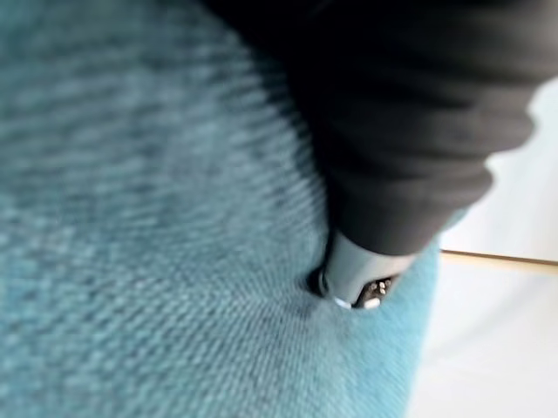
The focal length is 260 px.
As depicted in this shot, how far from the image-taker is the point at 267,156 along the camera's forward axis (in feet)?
0.21

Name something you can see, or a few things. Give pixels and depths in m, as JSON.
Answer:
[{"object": "blue cloth", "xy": [157, 218], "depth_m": 0.053}]

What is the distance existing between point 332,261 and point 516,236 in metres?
0.85

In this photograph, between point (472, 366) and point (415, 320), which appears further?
point (472, 366)

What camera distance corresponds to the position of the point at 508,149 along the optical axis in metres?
0.06

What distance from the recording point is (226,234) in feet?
0.20

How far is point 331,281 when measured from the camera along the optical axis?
3.72 inches

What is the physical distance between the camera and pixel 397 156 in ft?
0.22

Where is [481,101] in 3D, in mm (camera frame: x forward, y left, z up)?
(56, -41, 24)

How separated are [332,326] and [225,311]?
4.7 cm

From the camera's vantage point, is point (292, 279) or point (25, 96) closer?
point (25, 96)

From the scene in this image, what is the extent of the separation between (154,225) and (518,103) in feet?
0.26

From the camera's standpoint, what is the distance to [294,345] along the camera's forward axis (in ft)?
0.27

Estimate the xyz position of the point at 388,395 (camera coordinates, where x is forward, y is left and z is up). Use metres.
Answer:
(0.106, -0.041, -0.072)

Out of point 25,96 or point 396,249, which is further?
point 396,249

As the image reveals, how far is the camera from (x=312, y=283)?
9.5cm

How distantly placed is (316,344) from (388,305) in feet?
0.13

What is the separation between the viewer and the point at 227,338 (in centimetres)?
6.5
